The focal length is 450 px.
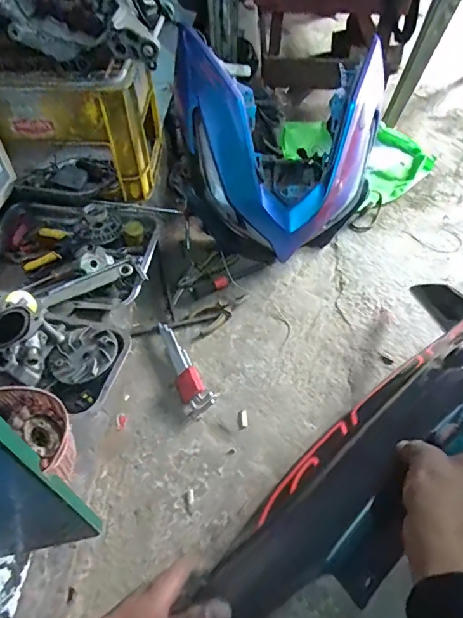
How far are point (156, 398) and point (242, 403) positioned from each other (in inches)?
6.38

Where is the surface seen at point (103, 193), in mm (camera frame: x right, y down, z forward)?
(-284, -256, 1009)

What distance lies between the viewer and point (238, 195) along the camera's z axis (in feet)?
3.27

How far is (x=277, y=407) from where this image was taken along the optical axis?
2.808ft

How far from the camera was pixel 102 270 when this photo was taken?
2.828 ft

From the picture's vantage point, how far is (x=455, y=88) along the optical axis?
157.4 centimetres

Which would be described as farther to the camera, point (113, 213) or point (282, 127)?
point (282, 127)

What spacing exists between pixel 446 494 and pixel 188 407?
57.1 centimetres

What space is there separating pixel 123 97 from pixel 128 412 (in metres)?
0.59

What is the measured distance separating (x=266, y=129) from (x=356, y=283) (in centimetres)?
51.2

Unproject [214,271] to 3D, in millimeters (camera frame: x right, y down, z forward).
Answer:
(-39, -85, 1027)

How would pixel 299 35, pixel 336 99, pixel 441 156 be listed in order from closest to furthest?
pixel 336 99 < pixel 441 156 < pixel 299 35

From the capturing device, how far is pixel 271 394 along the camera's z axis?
0.87 m

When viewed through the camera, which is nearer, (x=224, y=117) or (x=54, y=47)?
(x=54, y=47)

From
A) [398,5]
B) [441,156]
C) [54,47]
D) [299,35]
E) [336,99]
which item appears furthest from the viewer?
[299,35]

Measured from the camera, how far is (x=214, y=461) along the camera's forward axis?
789 mm

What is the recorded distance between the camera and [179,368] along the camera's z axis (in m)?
0.90

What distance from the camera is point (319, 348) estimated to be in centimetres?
93.2

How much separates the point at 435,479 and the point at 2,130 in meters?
0.95

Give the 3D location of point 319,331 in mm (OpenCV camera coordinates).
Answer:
(186, 48, 959)

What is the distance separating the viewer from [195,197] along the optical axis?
1023 mm

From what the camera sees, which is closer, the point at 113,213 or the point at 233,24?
the point at 113,213

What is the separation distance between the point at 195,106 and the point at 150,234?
0.27 metres
